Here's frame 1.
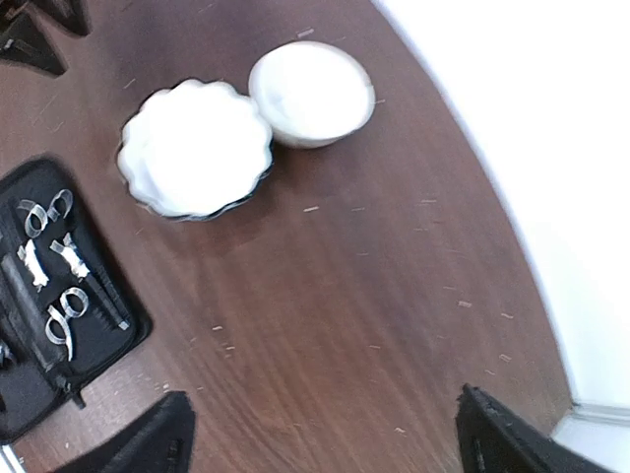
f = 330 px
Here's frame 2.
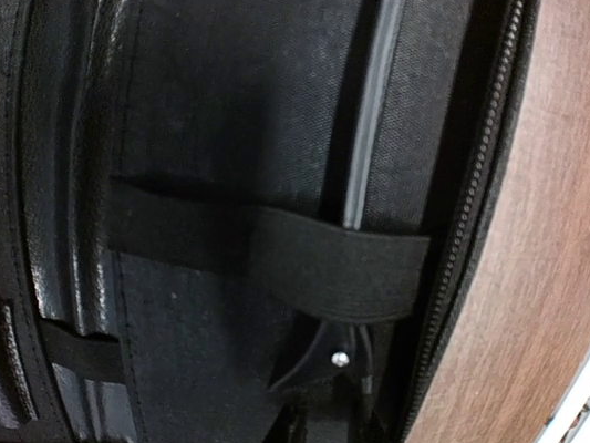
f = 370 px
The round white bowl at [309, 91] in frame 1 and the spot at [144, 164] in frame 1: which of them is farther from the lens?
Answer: round white bowl at [309, 91] in frame 1
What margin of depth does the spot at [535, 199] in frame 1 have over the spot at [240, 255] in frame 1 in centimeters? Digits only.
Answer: 12
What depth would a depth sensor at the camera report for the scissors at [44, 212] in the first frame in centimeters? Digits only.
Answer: 24
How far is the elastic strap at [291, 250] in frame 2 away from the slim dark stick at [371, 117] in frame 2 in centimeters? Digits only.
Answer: 3
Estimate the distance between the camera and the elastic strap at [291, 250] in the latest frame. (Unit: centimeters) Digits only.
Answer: 7
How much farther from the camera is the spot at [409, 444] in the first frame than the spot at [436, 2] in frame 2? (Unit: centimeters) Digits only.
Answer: 26
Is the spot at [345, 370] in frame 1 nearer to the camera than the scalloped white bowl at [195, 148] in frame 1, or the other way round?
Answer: scalloped white bowl at [195, 148] in frame 1
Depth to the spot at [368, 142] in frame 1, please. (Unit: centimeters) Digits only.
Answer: 38
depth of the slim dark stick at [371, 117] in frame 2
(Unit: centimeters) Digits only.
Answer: 7
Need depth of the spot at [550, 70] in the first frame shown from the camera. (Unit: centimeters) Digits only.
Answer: 32
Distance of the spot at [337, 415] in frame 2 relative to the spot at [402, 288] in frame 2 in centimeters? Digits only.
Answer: 4
